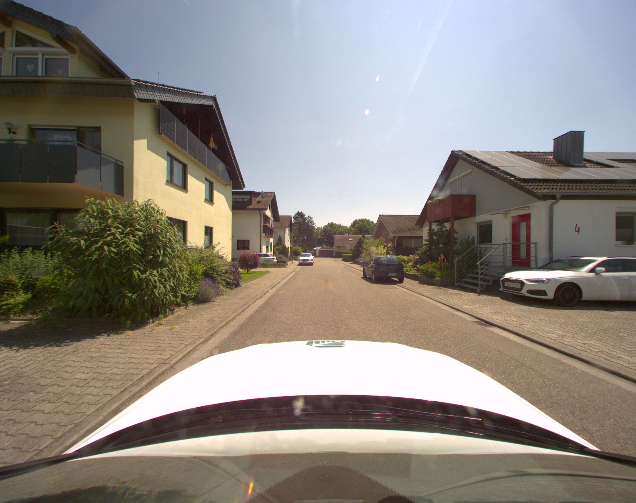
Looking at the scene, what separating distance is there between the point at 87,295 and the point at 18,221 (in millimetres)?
7917

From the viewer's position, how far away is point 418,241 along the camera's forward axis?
28.1 meters

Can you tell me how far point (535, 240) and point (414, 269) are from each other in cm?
642

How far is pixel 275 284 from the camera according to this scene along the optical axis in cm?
1134

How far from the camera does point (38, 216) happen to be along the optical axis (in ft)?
28.0

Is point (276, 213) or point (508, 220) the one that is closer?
point (508, 220)

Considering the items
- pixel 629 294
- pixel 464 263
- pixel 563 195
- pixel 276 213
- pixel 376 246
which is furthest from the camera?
pixel 276 213

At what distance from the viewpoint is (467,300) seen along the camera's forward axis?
7518 millimetres

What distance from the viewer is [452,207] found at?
41.1 feet

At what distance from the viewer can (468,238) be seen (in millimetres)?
13110

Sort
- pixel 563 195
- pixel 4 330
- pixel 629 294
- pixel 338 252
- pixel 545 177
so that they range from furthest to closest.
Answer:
pixel 338 252, pixel 545 177, pixel 563 195, pixel 629 294, pixel 4 330

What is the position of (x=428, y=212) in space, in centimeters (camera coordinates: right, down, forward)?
(675, -238, 1513)

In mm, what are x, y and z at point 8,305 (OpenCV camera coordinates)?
(-6769, 1175, 5140)

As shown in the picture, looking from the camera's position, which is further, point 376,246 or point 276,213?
point 276,213

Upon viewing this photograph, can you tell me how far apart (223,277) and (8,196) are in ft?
25.1

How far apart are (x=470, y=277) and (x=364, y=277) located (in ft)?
18.0

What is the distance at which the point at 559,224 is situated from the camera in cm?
895

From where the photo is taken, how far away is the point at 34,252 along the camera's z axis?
6.29 m

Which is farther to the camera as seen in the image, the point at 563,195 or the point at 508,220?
the point at 508,220

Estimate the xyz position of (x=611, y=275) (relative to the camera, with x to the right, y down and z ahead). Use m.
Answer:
(8.14, 0.71, 6.70)

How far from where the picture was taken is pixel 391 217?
100ft

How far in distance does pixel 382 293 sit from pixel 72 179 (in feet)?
32.7

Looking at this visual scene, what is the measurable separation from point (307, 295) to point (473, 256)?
8.43 meters
